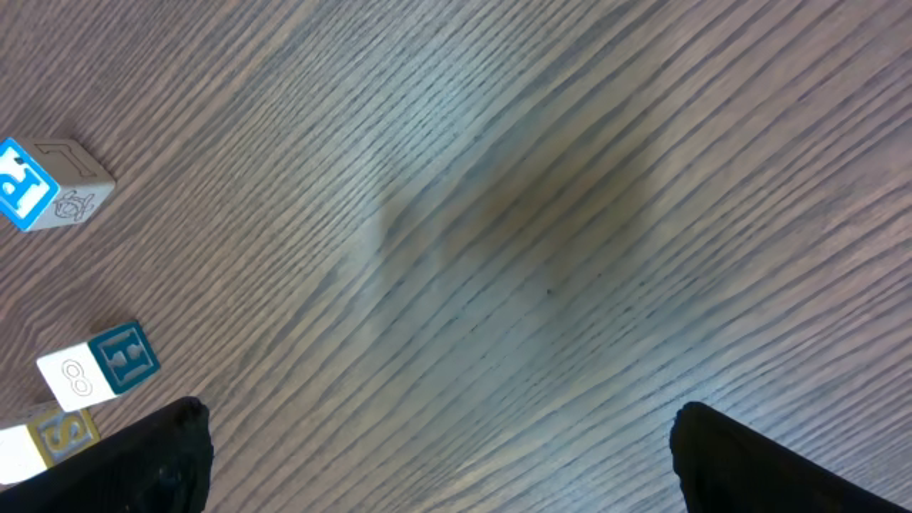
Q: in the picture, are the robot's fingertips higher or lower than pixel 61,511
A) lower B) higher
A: B
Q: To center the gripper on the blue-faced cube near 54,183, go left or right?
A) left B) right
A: A
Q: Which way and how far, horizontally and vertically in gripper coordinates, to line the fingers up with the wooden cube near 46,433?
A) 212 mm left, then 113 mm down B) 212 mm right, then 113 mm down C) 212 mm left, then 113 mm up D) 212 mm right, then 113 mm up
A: A
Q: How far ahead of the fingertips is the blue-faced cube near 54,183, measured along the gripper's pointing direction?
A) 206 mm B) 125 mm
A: B
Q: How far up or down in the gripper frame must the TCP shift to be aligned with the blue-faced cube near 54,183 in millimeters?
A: 16 mm up.
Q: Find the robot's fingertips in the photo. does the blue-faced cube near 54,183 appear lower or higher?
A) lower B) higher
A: B
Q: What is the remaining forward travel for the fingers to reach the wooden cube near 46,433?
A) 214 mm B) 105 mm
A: B
